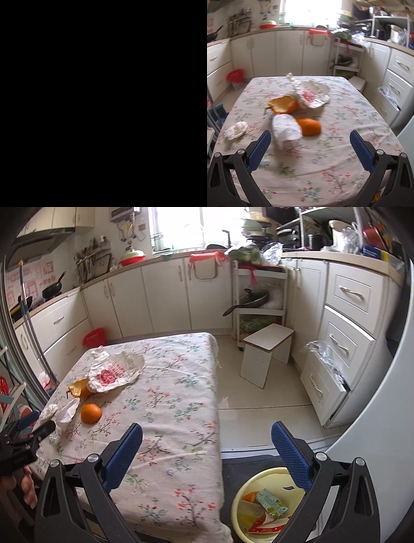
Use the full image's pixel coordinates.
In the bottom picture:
Say the depth of the yellow basin located at (269, 503). Measure in meters.
Answer: roughly 0.375 meters
When you look at this photo, can you tell me which of the two, the surface at (256, 464) or the surface at (274, 427), is positioned farther away from the camera that took it?
Answer: the surface at (256, 464)
what is distance of the surface at (79, 361) to the camera
Measure in meters.
Answer: roughly 0.456 meters
does the surface at (236, 509) sit closer to the lens than the surface at (86, 352) does
Write 1 for yes and 0 for no.
Answer: 1
Give the depth of the surface at (237, 318) relative to the camera. Measure in meters.
Answer: roughly 1.058 meters
For the log: distance between the yellow basin located at (269, 503) and the surface at (237, 318)? Measure in meters.
Answer: roughly 1.087 meters
